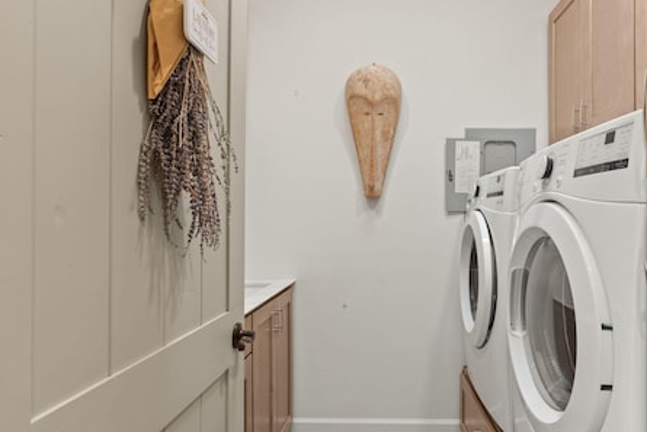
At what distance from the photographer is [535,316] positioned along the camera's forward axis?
4.39ft

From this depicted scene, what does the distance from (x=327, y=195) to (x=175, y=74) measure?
71.6 inches

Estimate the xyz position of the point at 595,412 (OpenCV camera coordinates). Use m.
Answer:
(0.51, 0.37, 0.87)

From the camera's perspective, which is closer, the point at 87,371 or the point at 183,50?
the point at 87,371

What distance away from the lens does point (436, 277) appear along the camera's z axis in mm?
2541

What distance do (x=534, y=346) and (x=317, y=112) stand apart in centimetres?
169

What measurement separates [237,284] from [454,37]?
75.6 inches

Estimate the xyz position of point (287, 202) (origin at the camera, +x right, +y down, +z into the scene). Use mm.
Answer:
(-183, -68, 2644)

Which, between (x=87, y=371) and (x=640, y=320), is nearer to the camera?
(x=87, y=371)

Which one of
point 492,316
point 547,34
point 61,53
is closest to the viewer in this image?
point 61,53

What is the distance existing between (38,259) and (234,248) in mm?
662

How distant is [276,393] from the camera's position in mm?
2211

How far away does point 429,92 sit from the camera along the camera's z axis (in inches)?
101

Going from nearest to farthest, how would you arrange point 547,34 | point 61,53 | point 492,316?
point 61,53 → point 492,316 → point 547,34

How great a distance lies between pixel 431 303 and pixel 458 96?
3.58 ft

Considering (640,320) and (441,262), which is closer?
(640,320)

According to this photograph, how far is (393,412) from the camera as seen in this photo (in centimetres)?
255

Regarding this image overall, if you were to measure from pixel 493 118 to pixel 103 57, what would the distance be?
2195 millimetres

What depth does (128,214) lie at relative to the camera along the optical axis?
0.74 m

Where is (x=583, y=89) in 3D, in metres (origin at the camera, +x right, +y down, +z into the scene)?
(1.11, -0.54, 2.01)

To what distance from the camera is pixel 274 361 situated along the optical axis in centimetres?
215

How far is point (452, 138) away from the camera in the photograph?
8.32ft

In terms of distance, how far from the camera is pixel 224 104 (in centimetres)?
112
